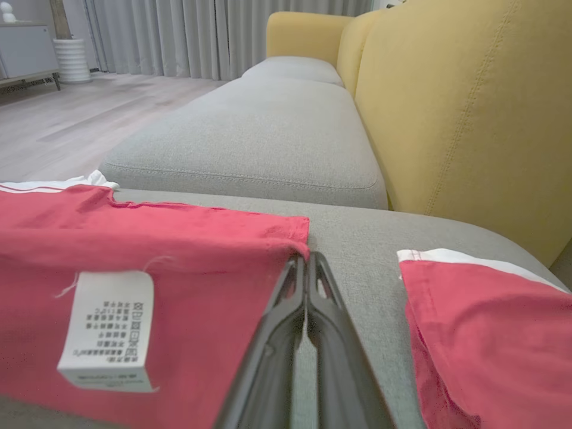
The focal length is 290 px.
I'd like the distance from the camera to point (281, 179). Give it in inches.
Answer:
20 in
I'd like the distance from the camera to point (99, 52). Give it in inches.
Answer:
134 in
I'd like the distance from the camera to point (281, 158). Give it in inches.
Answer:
21 in
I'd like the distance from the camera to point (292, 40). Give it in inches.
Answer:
96 in
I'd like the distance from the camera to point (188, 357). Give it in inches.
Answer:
6 in
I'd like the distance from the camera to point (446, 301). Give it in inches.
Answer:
7 in
